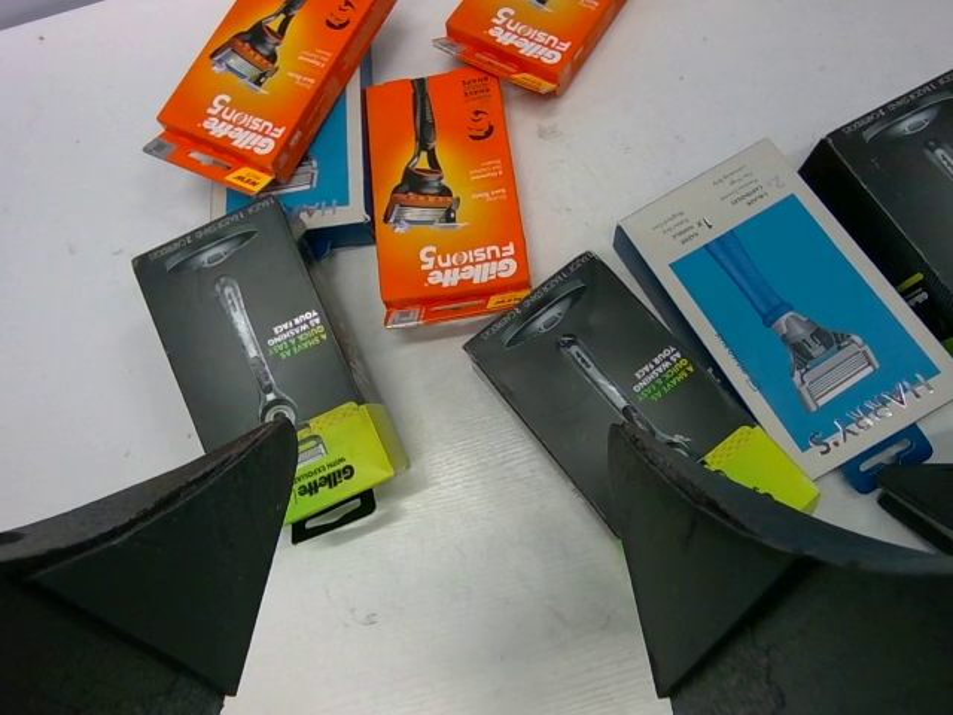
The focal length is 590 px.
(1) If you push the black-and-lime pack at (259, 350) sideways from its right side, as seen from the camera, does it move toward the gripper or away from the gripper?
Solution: away from the gripper
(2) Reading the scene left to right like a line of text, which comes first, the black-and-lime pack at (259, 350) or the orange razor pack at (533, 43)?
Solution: the black-and-lime pack
